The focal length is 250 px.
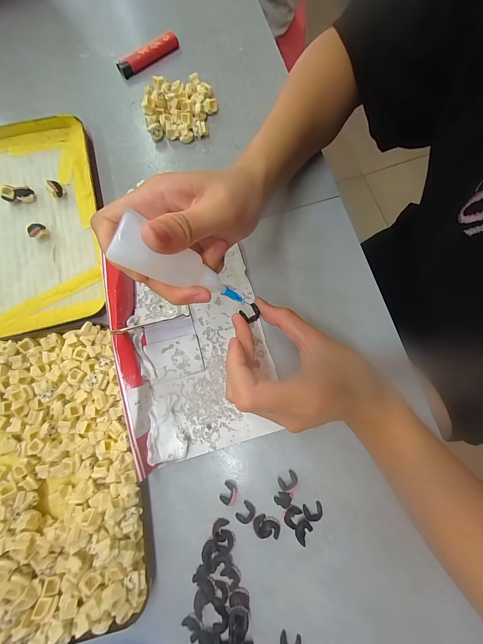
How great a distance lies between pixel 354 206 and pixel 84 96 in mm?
1141

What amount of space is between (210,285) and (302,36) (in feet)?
3.286

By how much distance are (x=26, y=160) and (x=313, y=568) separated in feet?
1.615

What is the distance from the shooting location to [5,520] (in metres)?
0.198

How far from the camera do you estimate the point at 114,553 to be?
0.595 ft

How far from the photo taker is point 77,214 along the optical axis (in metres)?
0.263

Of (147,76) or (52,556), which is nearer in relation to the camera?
(52,556)

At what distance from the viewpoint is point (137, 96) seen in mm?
290

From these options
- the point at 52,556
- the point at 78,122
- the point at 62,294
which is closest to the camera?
the point at 52,556

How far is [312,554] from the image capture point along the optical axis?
203mm

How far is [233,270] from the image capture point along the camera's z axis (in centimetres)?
24.9

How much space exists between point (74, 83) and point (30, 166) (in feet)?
0.392

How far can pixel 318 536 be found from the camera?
0.669 ft

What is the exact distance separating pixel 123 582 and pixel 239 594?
0.295 feet

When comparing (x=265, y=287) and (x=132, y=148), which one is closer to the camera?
(x=265, y=287)

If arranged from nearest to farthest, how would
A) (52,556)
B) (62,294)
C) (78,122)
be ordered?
(52,556)
(62,294)
(78,122)

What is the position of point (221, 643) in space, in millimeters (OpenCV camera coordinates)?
(-15, 249, 190)

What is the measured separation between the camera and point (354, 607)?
193 millimetres

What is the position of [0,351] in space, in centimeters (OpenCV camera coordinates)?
(-21.5, 2.6, 21.8)

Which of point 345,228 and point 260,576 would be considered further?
point 345,228

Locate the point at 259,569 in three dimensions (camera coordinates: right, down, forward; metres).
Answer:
(0.014, 0.204, 0.202)

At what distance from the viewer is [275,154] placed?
7.46 inches

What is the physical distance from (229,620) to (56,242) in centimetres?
37.5
